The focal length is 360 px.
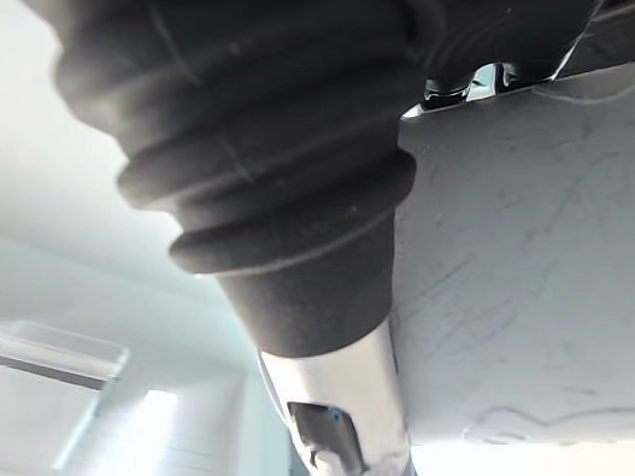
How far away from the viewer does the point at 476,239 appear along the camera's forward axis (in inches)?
3.20

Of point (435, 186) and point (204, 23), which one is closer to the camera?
point (204, 23)

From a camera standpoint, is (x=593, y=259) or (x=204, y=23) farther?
(x=593, y=259)

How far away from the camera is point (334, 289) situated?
6.5 centimetres

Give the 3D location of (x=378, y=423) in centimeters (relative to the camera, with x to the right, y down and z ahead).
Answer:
(1.4, 4.2, 8.0)

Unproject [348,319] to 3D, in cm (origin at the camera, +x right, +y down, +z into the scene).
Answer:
(0.6, 1.6, 7.0)

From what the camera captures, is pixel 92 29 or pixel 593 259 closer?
pixel 92 29

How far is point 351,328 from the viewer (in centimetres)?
7.1

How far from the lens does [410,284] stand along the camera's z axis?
0.274 feet

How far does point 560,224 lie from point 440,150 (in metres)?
0.031

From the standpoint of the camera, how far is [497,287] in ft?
0.262

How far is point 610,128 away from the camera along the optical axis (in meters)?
0.080

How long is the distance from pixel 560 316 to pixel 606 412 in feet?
0.073

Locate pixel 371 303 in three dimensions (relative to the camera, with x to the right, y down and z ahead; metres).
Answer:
(0.011, 0.013, 0.071)

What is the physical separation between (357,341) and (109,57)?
0.199 ft

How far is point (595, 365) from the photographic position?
7.4cm

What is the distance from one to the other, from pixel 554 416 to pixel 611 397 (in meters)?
0.012

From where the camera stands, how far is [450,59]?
0.264ft

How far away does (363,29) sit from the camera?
0.052 m
